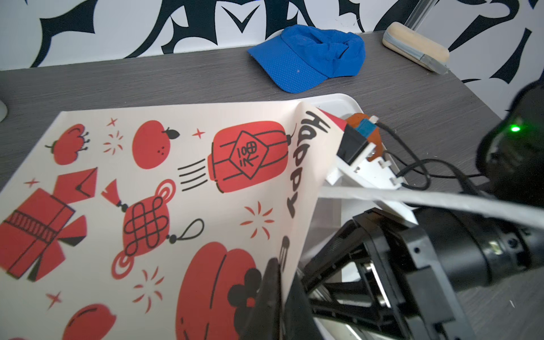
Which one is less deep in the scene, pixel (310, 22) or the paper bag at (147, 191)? The paper bag at (147, 191)
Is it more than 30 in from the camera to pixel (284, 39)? No
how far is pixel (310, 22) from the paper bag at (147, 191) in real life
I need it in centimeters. 54.8 cm
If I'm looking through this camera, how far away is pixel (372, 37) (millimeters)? 568 mm
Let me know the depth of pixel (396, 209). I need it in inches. 5.3 in
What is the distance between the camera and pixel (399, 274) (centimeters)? 11.5 cm
